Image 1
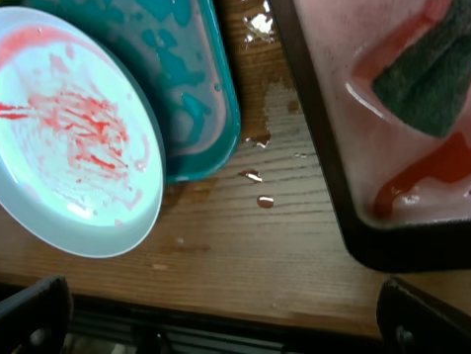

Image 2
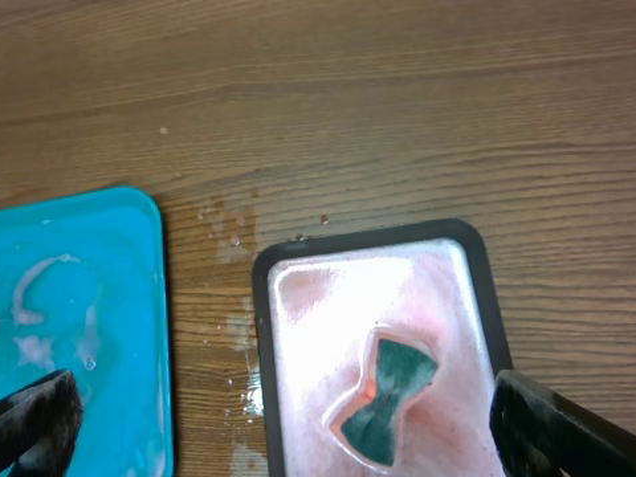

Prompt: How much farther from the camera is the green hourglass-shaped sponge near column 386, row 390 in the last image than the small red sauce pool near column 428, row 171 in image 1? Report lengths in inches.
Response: 6.5 inches

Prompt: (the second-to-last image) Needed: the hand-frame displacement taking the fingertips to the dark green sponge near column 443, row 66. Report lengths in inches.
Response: Right by 3.7 inches; up by 2.2 inches; forward by 2.9 inches

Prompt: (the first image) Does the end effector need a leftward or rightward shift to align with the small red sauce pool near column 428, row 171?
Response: Right

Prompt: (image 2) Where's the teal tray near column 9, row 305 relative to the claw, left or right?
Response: Left

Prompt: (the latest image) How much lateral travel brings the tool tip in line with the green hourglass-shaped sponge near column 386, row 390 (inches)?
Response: Right by 3.2 inches

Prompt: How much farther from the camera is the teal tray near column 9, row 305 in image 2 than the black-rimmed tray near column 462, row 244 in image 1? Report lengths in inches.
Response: 9.8 inches

